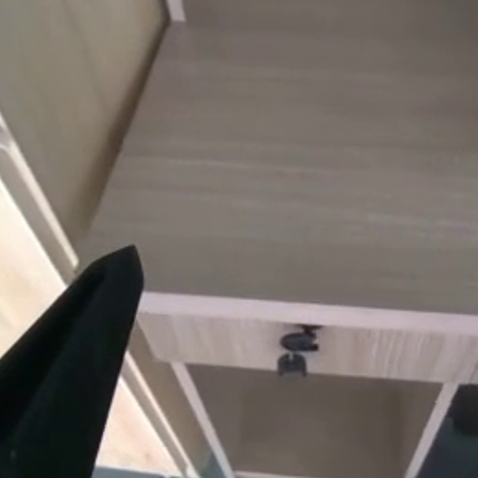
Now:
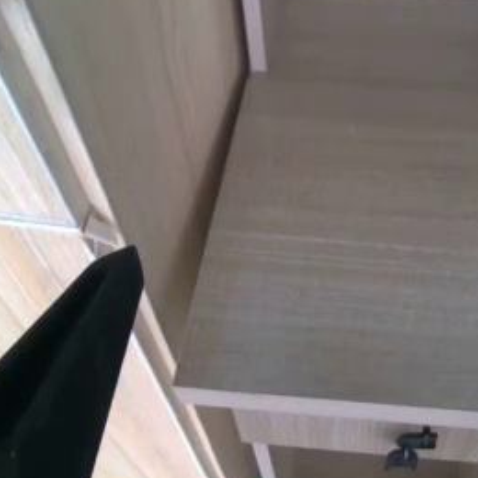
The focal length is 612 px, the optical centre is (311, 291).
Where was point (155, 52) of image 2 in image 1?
out of view
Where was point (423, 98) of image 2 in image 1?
[329, 43]
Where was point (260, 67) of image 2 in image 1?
[178, 17]
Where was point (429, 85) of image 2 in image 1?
[336, 32]
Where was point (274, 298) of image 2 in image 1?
[171, 213]
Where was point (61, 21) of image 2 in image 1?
out of view
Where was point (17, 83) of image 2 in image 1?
out of view
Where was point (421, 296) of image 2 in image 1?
[306, 211]
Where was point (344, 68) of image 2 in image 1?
[258, 18]
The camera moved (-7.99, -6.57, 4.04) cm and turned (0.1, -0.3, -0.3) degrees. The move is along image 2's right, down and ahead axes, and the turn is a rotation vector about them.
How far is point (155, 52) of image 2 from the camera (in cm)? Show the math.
Match in image 1: out of view, so can't triangulate
Estimated depth ≈ 37.3 cm
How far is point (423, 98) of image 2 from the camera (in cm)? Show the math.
Match in image 1: (329, 43)
Lens distortion: small
Corrected for the turn = (329, 43) rotated by (-0.1, 0.3, 0.3) degrees = (333, 44)
Parallax in x = 333 - 423 = -90 px
Pixels from centre = 333 - 311 = 22 px
Depth = (focal length · move right - pixels from centre · move ahead) / parallax = (612 · (-7.99) - 22 · 4.04) / (-90) = (-4889.88 - 88.88) / (-90) = -4978.76 / (-90) = 55.3 cm
